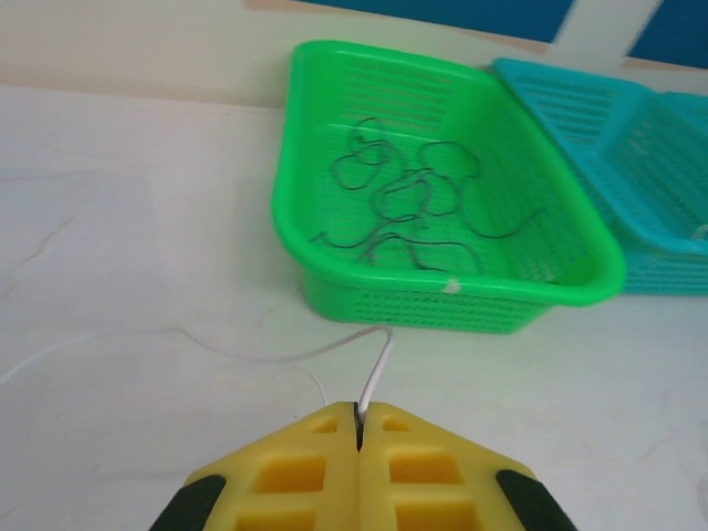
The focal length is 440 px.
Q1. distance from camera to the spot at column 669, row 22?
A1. 0.599 m

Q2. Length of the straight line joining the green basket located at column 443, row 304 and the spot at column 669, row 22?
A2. 0.596 m

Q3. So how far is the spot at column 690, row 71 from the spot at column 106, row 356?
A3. 0.859 m

